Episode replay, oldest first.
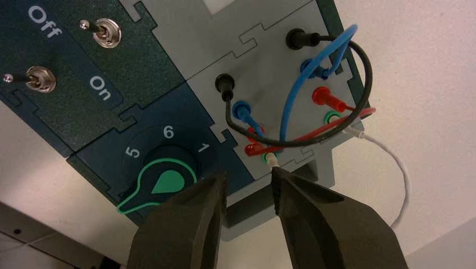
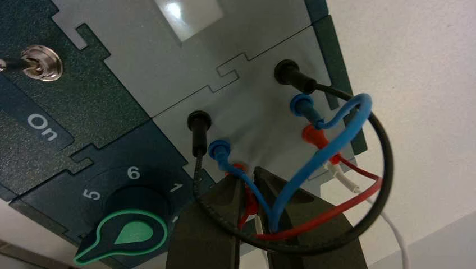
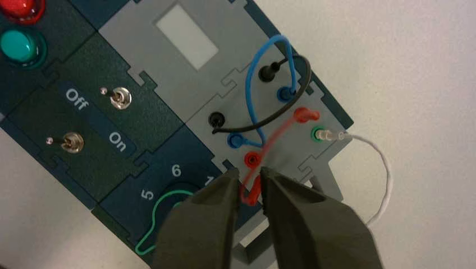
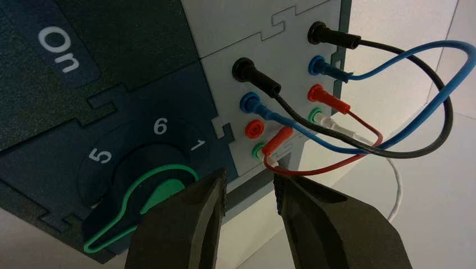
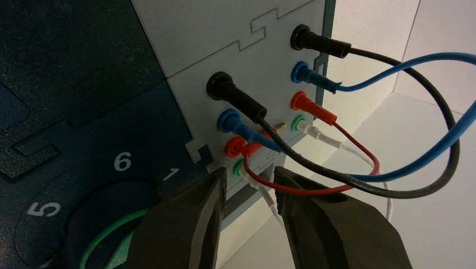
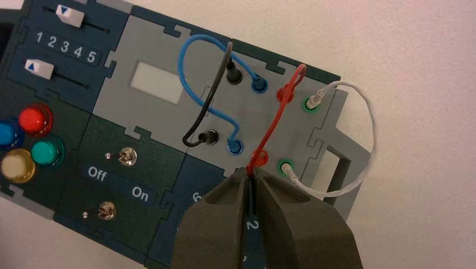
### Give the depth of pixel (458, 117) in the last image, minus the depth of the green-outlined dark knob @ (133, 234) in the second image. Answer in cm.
12.0

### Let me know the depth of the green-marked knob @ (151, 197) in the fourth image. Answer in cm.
12.0

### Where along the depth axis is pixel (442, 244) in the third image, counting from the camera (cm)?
32.6

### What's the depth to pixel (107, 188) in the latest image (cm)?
21.9

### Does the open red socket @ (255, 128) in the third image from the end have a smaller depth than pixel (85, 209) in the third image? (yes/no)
Yes

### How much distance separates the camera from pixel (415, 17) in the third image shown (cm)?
28.9

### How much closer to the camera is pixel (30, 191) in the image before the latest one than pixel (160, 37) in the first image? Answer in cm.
6.6

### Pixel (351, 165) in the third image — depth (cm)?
30.6

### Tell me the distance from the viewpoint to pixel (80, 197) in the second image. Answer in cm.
15.2

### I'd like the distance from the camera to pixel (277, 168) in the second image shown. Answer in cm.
16.4

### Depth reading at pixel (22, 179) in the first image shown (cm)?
27.4

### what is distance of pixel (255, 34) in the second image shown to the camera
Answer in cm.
11.9

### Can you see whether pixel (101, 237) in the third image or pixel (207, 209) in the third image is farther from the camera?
pixel (101, 237) in the third image

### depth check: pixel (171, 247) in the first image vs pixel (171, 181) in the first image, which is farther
pixel (171, 181) in the first image

